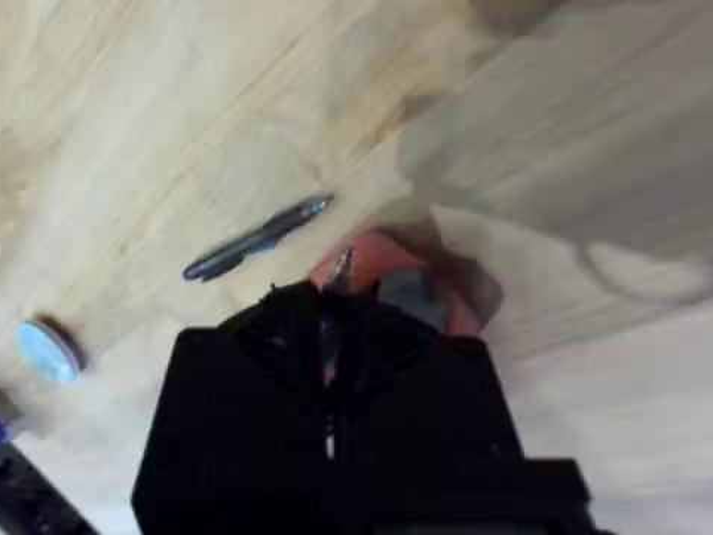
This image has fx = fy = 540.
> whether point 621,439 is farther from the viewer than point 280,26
Yes
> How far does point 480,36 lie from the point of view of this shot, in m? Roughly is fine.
Around 0.22 metres
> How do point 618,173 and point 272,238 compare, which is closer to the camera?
Point 618,173
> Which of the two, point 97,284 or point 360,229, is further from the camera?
Point 97,284
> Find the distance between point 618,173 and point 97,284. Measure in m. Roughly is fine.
Around 0.41 metres
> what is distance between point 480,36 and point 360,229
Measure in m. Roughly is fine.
Around 0.12 metres
